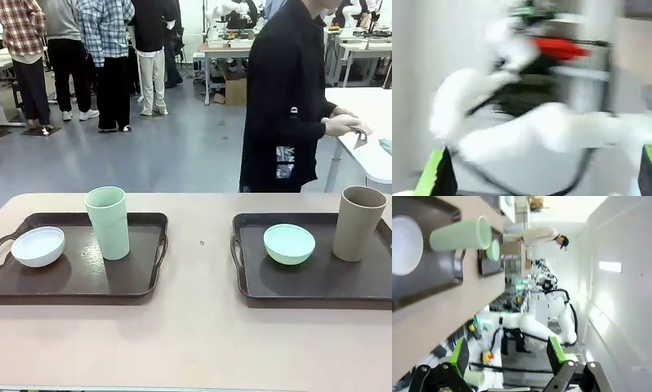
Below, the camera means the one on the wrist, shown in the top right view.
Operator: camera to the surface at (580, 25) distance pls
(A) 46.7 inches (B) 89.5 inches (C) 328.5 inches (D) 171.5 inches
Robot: D
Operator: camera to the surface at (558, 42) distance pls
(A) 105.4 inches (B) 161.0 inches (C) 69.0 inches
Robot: B
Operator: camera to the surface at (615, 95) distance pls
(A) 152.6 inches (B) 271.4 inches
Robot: A
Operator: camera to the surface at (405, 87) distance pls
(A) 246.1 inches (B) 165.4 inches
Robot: B
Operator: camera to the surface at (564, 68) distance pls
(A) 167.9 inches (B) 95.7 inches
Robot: A
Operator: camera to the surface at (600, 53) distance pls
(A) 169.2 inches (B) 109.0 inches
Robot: A
